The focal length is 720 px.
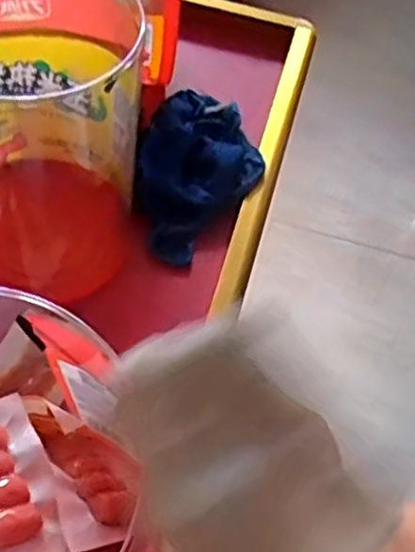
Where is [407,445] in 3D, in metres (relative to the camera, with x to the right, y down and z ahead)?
(0.344, 0.295, 1.268)

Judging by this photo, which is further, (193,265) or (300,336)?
(300,336)

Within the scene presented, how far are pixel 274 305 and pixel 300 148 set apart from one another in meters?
0.50

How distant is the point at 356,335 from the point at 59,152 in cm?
95.0

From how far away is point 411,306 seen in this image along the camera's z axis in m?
1.51

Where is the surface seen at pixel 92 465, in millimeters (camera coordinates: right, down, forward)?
(-62, 103, 379)

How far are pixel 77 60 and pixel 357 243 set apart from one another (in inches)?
44.01

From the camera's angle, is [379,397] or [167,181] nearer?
[167,181]

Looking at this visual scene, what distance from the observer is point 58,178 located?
20.44 inches

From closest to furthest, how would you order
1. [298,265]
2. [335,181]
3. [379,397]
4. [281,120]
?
[281,120] < [379,397] < [298,265] < [335,181]

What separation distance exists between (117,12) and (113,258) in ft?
0.55

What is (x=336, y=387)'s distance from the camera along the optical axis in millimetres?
1304

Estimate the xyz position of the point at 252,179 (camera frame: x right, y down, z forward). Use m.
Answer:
(0.034, -0.075, 0.573)

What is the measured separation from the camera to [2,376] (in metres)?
0.45

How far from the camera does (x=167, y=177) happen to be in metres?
0.56

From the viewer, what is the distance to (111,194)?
534 millimetres

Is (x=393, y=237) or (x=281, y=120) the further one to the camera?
(x=393, y=237)

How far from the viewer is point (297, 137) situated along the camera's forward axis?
170.6 centimetres

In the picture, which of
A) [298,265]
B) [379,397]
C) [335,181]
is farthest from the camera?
[335,181]

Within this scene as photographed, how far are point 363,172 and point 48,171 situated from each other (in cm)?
124.3

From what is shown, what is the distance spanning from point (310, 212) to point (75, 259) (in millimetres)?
1110

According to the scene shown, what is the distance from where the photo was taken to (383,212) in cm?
165.2

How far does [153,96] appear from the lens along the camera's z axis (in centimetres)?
64.3
